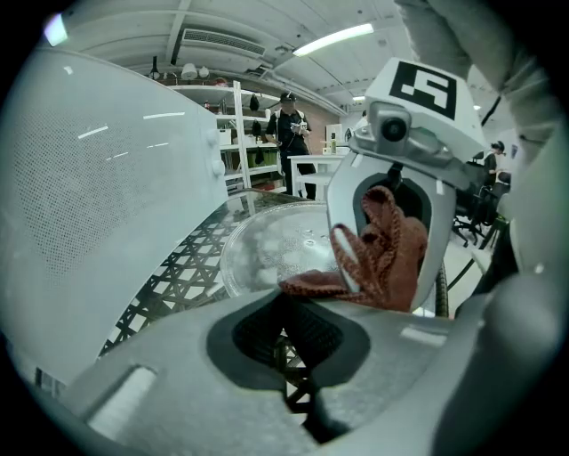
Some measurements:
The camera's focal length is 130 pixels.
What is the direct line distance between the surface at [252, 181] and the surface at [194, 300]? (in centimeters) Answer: 276 cm
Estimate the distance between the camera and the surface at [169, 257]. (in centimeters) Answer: 19 cm
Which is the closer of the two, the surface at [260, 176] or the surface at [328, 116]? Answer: the surface at [260, 176]
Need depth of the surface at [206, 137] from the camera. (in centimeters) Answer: 24 cm
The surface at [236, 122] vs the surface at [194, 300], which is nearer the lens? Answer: the surface at [194, 300]
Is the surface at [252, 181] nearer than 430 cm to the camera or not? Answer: yep
